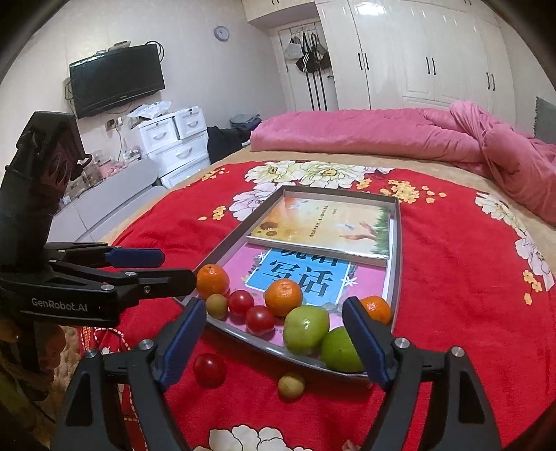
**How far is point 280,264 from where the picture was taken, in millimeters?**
Roughly 278 mm.

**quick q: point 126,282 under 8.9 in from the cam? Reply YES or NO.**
YES.

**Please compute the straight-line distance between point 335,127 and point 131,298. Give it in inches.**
My estimate is 31.3 in.

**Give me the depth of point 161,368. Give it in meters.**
Roughly 0.059 m.

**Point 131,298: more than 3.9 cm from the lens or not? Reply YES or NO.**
YES.

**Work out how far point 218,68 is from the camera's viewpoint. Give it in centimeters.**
Around 172.0 cm.

